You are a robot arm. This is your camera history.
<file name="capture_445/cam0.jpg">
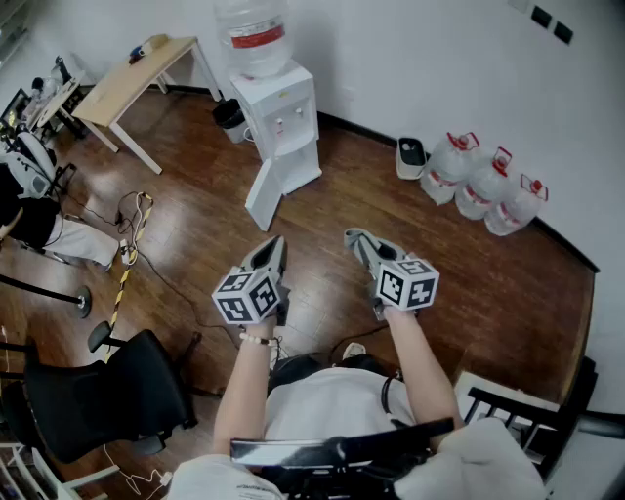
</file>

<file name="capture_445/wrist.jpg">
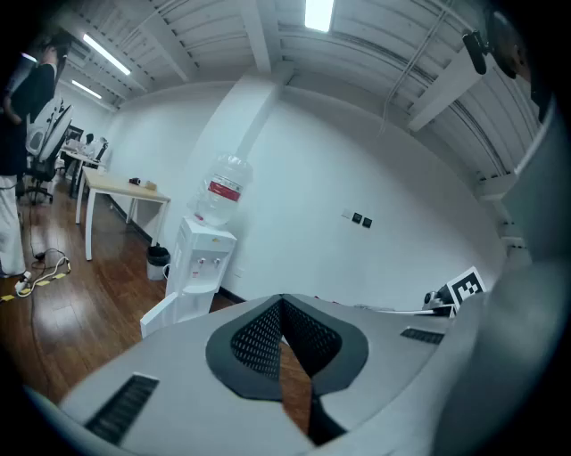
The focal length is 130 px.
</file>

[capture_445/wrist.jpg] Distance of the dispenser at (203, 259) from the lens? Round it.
0.7 metres.
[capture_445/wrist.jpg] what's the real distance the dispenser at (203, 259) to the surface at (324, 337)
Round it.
0.8 metres.
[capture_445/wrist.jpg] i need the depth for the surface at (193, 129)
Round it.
1.4 metres.
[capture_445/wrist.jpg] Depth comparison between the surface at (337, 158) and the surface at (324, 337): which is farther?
The surface at (337, 158).
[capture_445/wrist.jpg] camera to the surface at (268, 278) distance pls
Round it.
1.3 metres.
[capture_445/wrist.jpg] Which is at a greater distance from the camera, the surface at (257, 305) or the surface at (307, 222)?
The surface at (307, 222).
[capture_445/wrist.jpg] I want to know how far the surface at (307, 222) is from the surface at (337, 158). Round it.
0.7 metres.
